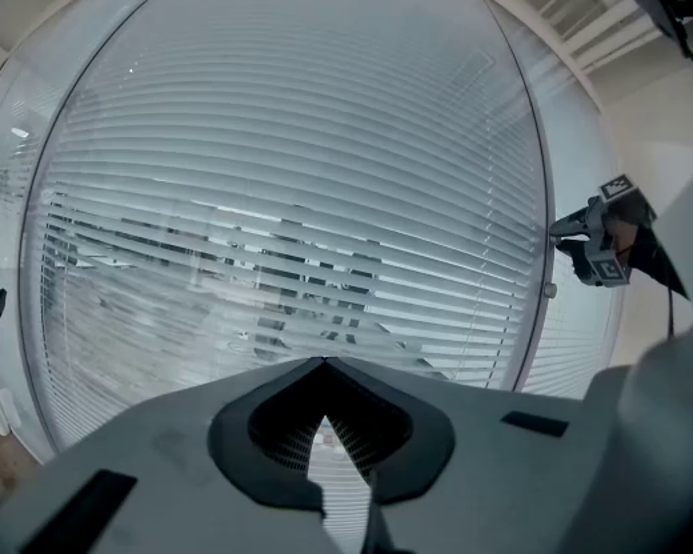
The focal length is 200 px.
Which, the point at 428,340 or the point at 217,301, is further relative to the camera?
the point at 428,340

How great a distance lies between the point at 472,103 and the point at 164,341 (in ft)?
2.180

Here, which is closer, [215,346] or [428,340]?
[215,346]

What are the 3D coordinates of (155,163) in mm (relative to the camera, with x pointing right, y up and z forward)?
(-259, 155, 177)

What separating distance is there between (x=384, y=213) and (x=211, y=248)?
22.9 centimetres

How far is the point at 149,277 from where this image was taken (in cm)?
19.1

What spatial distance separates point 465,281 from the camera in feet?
1.002

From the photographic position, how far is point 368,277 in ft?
0.871

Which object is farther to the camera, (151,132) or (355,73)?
(355,73)

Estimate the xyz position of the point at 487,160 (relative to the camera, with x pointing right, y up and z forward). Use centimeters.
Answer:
(26.4, 20.5, 30.2)

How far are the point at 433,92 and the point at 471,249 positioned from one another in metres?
0.285

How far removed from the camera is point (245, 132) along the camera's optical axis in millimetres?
205

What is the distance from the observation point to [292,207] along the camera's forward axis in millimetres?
232

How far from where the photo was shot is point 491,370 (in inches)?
13.50

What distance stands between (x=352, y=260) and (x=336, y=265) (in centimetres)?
2.2

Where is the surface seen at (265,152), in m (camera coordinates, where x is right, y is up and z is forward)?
(-0.100, 0.160, 0.216)

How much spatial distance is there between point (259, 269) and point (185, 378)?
0.193 metres

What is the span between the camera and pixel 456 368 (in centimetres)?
31.7

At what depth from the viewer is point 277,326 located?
24.1 cm

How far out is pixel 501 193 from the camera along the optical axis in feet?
1.029

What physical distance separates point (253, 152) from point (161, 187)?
136mm
